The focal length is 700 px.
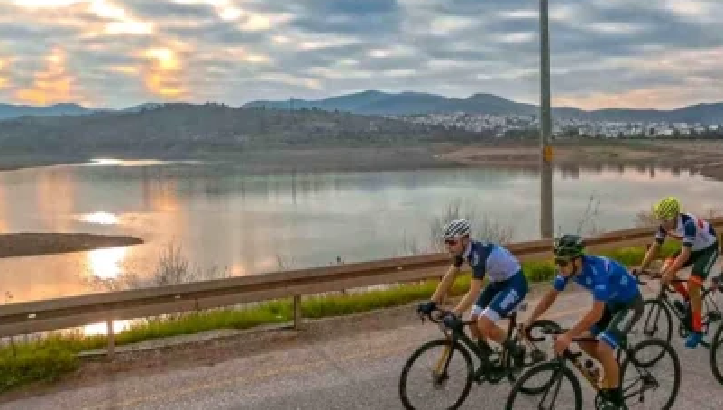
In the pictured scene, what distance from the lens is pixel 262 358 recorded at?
8.43 m

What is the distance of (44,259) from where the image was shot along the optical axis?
30346 millimetres

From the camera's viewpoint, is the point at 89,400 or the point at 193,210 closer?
the point at 89,400

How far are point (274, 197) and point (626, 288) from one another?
4643 cm

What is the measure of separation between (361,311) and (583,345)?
5.37m

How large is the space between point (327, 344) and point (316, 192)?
4665 centimetres

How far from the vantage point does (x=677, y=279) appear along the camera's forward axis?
7899 mm

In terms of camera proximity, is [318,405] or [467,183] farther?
[467,183]

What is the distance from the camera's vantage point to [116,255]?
29.8 metres

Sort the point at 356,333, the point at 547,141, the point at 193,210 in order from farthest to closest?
the point at 193,210 → the point at 547,141 → the point at 356,333

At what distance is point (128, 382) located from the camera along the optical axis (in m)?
7.84

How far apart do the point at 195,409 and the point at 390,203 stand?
124ft

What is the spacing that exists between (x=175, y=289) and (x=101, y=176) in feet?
261

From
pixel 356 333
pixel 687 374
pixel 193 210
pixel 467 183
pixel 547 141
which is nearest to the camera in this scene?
pixel 687 374

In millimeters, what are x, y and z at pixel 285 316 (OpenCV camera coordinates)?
(-1066, 1626, 10594)

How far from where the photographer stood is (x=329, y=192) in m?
55.3

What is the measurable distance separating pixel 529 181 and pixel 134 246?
3696cm

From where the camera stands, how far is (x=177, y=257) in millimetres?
23953

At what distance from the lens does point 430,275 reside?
429 inches

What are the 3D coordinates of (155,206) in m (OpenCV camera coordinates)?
(-13.39, 0.04, 48.54)

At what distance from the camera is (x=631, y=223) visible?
29112 mm

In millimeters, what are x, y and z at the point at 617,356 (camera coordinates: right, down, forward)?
(2221, 1312, 5923)

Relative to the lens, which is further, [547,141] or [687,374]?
[547,141]
